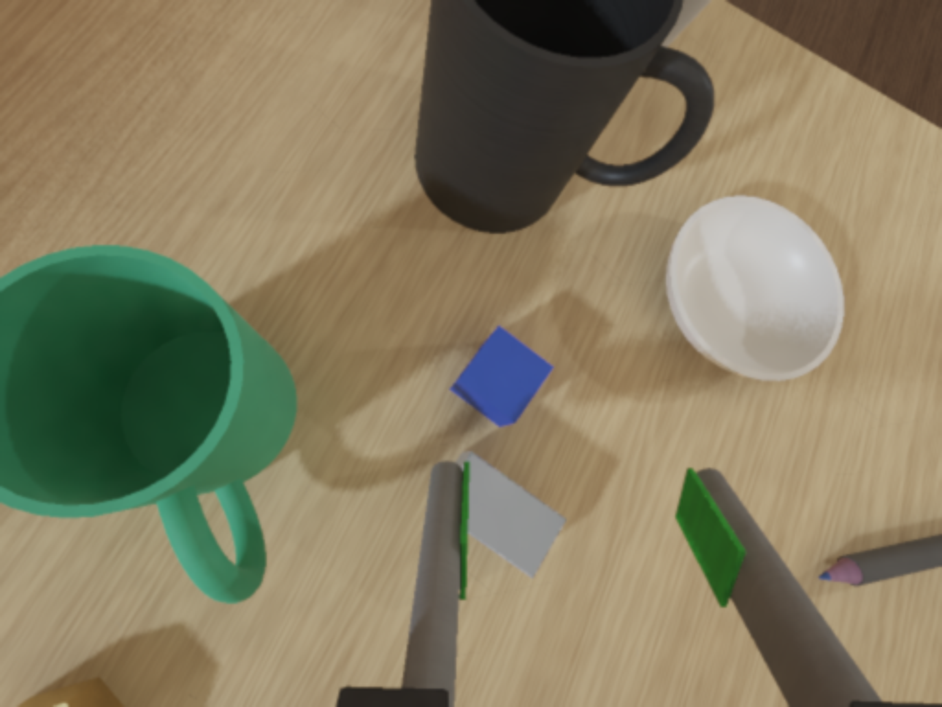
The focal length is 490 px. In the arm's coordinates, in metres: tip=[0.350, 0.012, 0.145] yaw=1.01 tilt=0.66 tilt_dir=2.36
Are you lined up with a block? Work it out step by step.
Block: at (508, 516)
Spot straight below the gripper: (525, 481)
Error right in the image ≈ -0.014 m
Error up in the image ≈ -0.013 m
Image right, in the arm's axes = (cos(yaw), sin(yaw)) = (cos(1.01), sin(1.01)) = (0.532, 0.847)
Image up, in the arm's axes = (-sin(yaw), cos(yaw)) = (-0.847, 0.532)
Move = error right * image right + error up * image up = -0.014 * (0.532, 0.847) + (-0.013) * (-0.847, 0.532) = (0.004, -0.019) m
New position = tip + move = (0.350, 0.012) + (0.004, -0.019) = (0.354, -0.007) m
Distance to move = sqrt(0.004^2 + (-0.019)^2) = 0.019 m
Lined up (within 0.02 m)? 0.019 < 0.02, so yes
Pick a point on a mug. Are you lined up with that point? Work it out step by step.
Mug: at (541, 102)
Spot straight below the gripper: (525, 481)
Error right in the image ≈ -0.023 m, ignoring height (the point only appears right of the landing spot because of the viewpoint)
Error up in the image ≈ 0.119 m
Image right, in the arm's axes = (cos(yaw), sin(yaw)) = (cos(1.01), sin(1.01)) = (0.532, 0.847)
Image up, in the arm's axes = (-sin(yaw), cos(yaw)) = (-0.847, 0.532)
Move = error right * image right + error up * image up = -0.023 * (0.532, 0.847) + 0.119 * (-0.847, 0.532) = (-0.113, 0.044) m
New position = tip + move = (0.350, 0.012) + (-0.113, 0.044) = (0.237, 0.056) m
Distance to move = sqrt((-0.113)^2 + 0.044^2) = 0.121 m
Lined up (within 0.02 m)? 0.121 >= 0.02, so no
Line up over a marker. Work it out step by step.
Marker: at (887, 562)
Spot straight below the gripper: (525, 481)
Error right in the image ≈ 0.174 m
Error up in the image ≈ -0.034 m
Image right, in the arm's axes = (cos(yaw), sin(yaw)) = (cos(1.01), sin(1.01)) = (0.532, 0.847)
Image up, in the arm's axes = (-sin(yaw), cos(yaw)) = (-0.847, 0.532)
Move = error right * image right + error up * image up = 0.174 * (0.532, 0.847) + (-0.034) * (-0.847, 0.532) = (0.121, 0.129) m
New position = tip + move = (0.350, 0.012) + (0.121, 0.129) = (0.471, 0.141) m
Distance to move = sqrt(0.121^2 + 0.129^2) = 0.177 m
Lined up already (within 0.02 m)? 0.177 >= 0.02, so no
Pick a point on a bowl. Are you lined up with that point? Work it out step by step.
Bowl: at (755, 289)
Spot straight below the gripper: (525, 481)
Error right in the image ≈ 0.125 m
Error up in the image ≈ 0.101 m
Image right, in the arm's axes = (cos(yaw), sin(yaw)) = (cos(1.01), sin(1.01)) = (0.532, 0.847)
Image up, in the arm's axes = (-sin(yaw), cos(yaw)) = (-0.847, 0.532)
Move = error right * image right + error up * image up = 0.125 * (0.532, 0.847) + 0.101 * (-0.847, 0.532) = (-0.019, 0.160) m
New position = tip + move = (0.350, 0.012) + (-0.019, 0.160) = (0.331, 0.172) m
Distance to move = sqrt((-0.019)^2 + 0.160^2) = 0.161 m
Lined up (within 0.02 m)? 0.161 >= 0.02, so no
